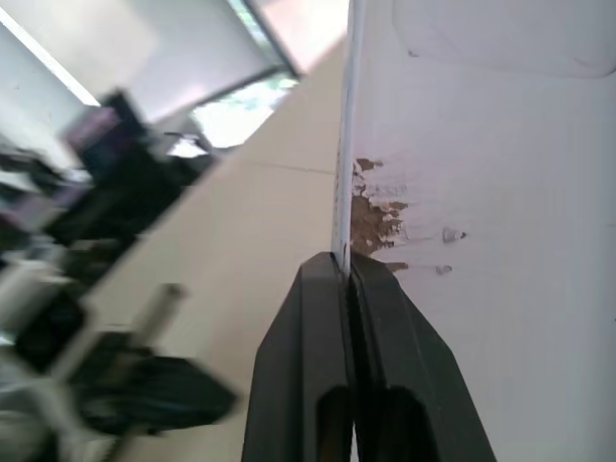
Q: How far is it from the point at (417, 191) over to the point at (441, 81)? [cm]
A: Best guess: 3.7 centimetres.
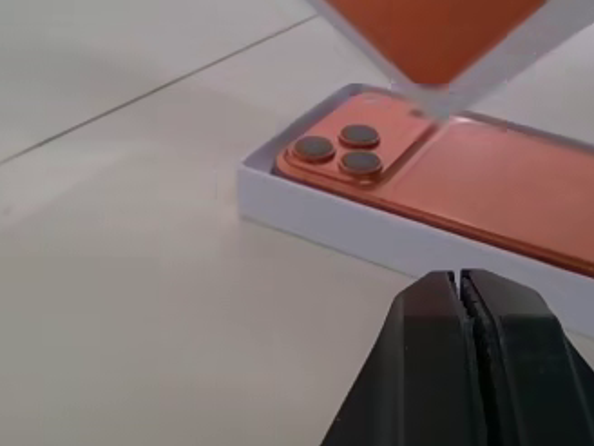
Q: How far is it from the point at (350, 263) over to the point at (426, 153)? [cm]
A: Best guess: 5.3 centimetres.
